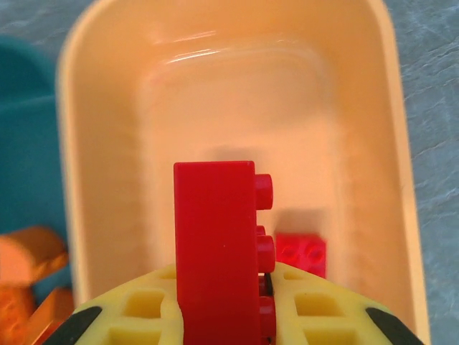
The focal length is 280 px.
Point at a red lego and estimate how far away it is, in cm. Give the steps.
Position in the image: (224, 251)
Edge pixels: (176, 254), (273, 252)
Span in the image = sqrt((273 - 176)^2 + (254 - 252)^2) = 97 px
Physical span: about 2.3 cm
Distance = focal length * physical span / span in the image = 280 * 2.3 / 97 = 6.6 cm
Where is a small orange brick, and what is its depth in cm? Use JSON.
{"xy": [56, 308], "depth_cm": 19.6}
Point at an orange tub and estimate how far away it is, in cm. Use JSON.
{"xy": [285, 85], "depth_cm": 19.0}
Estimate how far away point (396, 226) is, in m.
0.134
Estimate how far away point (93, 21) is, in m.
0.143
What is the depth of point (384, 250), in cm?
15.0
